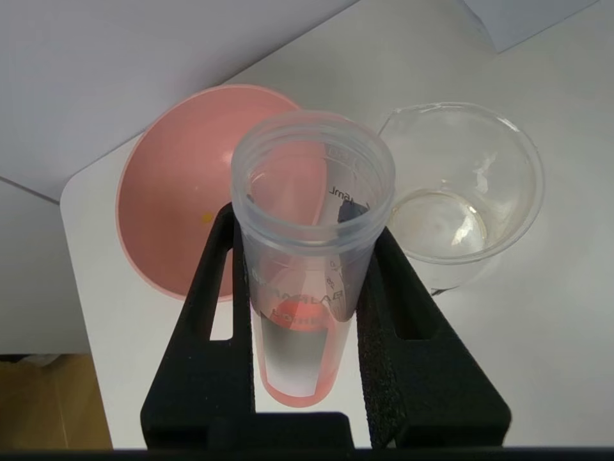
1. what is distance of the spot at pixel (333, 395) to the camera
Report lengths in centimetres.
28.7
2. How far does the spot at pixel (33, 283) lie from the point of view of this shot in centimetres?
53.0
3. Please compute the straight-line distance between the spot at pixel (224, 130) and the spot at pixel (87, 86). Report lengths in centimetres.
11.7
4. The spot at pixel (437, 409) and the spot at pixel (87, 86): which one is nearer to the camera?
spot at pixel (437, 409)
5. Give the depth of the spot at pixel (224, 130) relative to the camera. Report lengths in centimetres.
31.1
